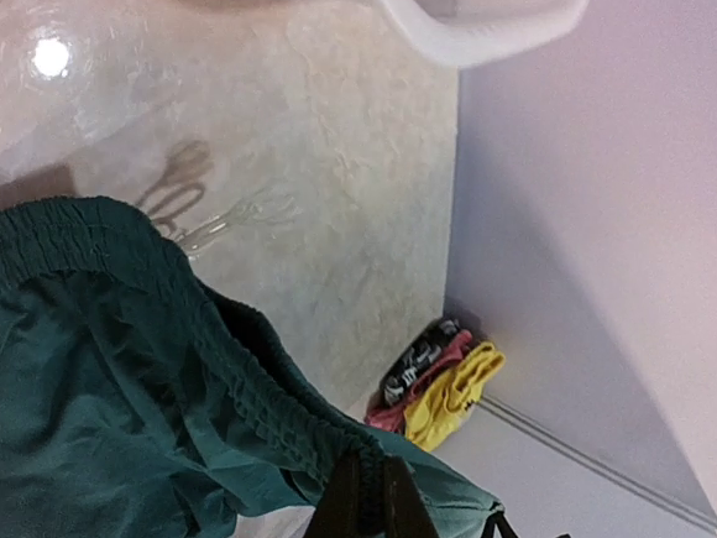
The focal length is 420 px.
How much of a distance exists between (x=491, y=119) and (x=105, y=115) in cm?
45.9

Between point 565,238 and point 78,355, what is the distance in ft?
1.905

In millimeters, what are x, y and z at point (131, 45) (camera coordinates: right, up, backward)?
(-124, 120, -183)

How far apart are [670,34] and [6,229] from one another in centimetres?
53.9

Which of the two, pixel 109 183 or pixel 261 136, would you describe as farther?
pixel 261 136

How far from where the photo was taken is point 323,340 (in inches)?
19.72

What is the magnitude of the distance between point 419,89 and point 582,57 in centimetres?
18.9

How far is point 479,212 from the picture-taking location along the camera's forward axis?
63.1 cm

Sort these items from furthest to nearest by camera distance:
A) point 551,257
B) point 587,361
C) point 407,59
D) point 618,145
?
point 587,361 > point 551,257 > point 618,145 > point 407,59

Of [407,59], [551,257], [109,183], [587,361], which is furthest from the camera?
[587,361]

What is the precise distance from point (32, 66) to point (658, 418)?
95.8 cm

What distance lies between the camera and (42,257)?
0.164 meters

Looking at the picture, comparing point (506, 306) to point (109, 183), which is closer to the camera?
point (109, 183)

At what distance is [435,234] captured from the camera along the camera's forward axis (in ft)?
2.064

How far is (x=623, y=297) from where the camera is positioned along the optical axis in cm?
53.9

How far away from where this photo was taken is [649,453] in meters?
0.706

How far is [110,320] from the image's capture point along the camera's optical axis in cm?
18.2

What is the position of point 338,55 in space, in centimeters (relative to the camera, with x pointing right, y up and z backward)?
(-1.7, 17.1, -30.8)

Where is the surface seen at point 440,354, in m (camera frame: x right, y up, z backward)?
(0.157, -0.164, -0.785)

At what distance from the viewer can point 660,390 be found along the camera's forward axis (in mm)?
587

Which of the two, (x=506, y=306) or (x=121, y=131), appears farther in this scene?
(x=506, y=306)

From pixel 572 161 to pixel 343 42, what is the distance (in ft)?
1.076

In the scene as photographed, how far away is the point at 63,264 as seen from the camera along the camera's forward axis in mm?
169
